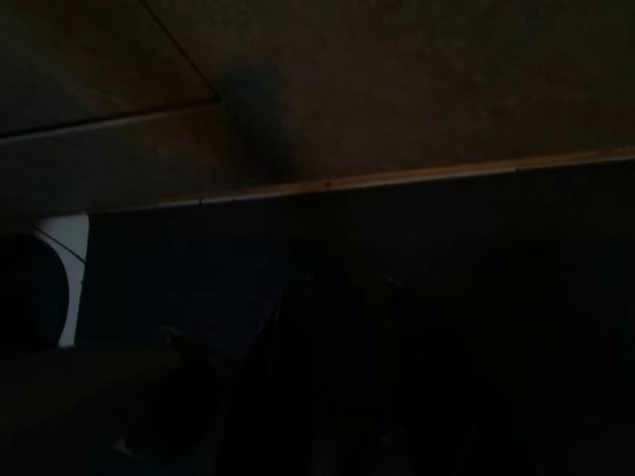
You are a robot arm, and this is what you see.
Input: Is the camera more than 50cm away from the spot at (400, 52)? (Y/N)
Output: N
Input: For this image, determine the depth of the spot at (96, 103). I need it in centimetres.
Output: 40.6cm
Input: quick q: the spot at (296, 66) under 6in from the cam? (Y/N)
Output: N
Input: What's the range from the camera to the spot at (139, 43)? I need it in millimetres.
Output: 326mm
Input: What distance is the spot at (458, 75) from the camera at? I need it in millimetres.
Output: 375mm
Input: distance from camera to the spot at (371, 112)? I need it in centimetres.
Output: 43.3cm
